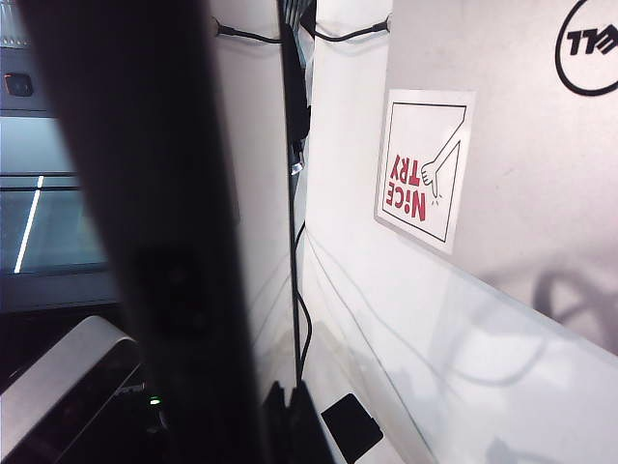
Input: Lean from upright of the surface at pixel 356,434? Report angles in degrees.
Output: 82
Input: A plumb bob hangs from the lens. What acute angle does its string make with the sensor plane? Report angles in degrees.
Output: 19
